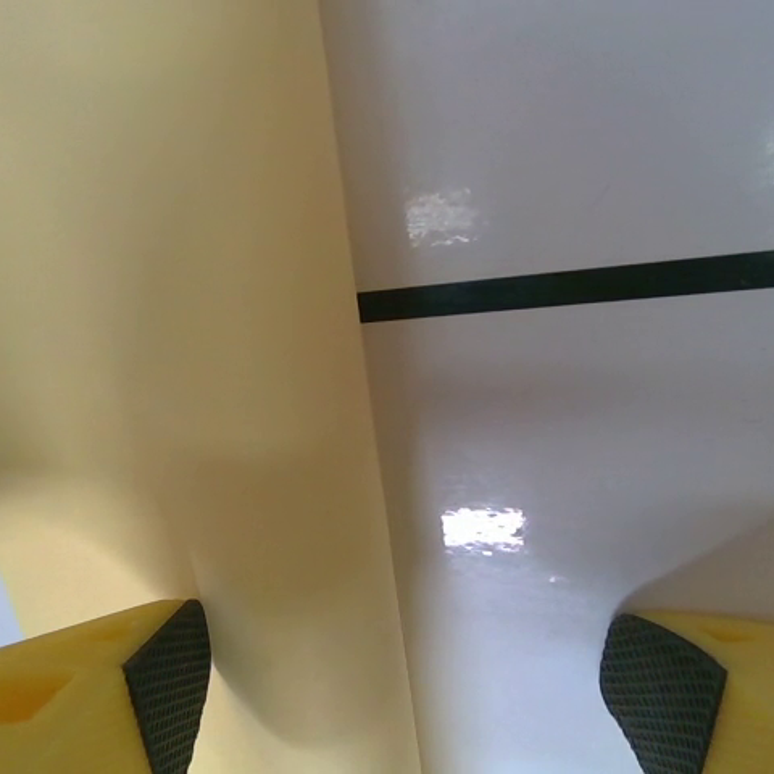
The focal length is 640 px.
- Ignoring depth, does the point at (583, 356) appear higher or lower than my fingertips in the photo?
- higher
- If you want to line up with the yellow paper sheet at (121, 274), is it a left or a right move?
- left
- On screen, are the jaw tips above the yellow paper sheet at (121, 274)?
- no
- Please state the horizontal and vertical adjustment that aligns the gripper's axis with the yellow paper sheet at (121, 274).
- 3.7 cm left, then 5.0 cm up
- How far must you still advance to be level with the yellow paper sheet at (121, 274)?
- 0.9 cm
